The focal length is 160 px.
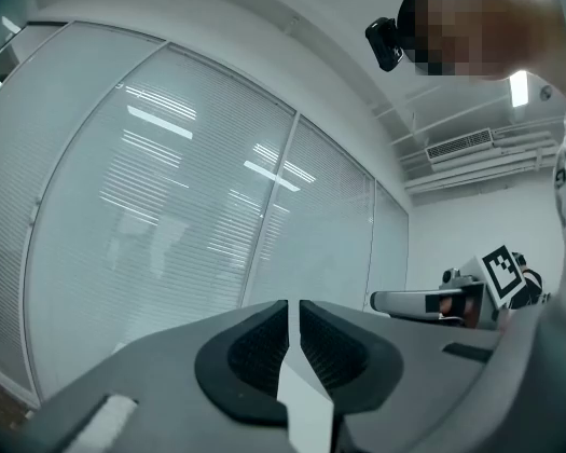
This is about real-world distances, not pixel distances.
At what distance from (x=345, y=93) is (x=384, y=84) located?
0.471m

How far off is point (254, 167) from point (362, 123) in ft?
5.196

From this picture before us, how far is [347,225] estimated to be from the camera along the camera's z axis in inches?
48.69

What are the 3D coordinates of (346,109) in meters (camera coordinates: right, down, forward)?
(0.680, -1.266, 1.451)

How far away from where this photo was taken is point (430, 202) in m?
1.973

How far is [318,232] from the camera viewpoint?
107.2cm

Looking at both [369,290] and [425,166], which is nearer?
[369,290]

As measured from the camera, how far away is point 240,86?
0.860m

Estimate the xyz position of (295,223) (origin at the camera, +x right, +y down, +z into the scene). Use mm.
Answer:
(79, -16, 985)

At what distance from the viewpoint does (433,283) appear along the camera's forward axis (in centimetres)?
159.8

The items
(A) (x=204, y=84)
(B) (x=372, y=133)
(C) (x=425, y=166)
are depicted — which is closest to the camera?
(A) (x=204, y=84)

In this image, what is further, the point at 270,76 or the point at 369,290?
the point at 369,290

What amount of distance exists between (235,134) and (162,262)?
75.2 centimetres

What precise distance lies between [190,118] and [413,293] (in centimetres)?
105.0

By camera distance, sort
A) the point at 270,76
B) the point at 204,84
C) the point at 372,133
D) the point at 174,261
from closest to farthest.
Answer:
the point at 174,261
the point at 204,84
the point at 270,76
the point at 372,133

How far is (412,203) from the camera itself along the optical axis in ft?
7.157

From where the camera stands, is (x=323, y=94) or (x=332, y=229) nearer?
(x=332, y=229)

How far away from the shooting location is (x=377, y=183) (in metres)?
1.599

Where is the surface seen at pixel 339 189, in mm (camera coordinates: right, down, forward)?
(446, -297, 1234)

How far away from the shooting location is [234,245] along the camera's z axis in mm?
786

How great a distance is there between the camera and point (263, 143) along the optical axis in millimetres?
918

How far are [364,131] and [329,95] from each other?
1.953ft

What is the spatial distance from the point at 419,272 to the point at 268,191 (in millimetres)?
2283
